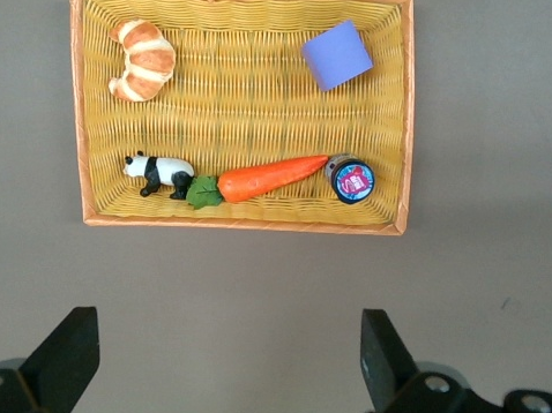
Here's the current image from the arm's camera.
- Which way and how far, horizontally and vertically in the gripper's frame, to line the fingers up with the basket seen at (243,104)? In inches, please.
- Left by 0.4in / up by 4.2in
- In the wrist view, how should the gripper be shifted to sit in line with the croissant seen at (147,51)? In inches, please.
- Left by 4.8in / up by 6.5in
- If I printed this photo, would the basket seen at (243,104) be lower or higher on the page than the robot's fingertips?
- Higher
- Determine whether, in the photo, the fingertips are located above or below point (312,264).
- Below
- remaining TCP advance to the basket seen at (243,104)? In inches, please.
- 16.9in
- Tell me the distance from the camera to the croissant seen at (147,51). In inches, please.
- 20.8in
